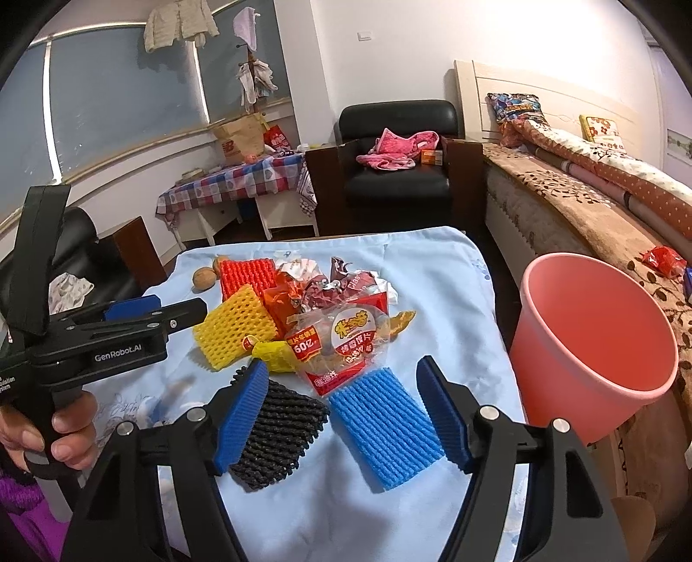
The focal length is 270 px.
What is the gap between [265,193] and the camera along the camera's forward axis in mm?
1458

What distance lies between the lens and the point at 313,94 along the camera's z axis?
5.041 feet

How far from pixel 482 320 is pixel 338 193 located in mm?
1256

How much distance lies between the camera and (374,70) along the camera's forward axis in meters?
1.402

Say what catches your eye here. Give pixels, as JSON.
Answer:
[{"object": "blue foam net", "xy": [385, 428]}, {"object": "clear snack bag", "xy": [342, 342]}, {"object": "pink bin", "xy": [597, 342]}]

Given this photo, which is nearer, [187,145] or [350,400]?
[350,400]

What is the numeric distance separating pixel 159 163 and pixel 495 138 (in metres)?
2.512

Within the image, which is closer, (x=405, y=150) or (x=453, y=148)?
(x=453, y=148)

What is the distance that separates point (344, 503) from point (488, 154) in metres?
1.437

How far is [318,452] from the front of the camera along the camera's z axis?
0.167 metres

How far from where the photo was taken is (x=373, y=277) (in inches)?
9.19

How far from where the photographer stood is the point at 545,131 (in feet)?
2.698

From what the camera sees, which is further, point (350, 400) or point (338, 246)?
point (338, 246)

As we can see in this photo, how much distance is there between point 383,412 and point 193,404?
177 millimetres

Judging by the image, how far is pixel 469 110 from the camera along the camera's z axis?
1.314 meters

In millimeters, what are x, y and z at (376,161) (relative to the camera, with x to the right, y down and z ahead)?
(180, -726, 1335)

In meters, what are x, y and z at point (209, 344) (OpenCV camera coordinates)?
(-0.134, 0.051, 0.239)

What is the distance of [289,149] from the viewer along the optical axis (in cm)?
190.5
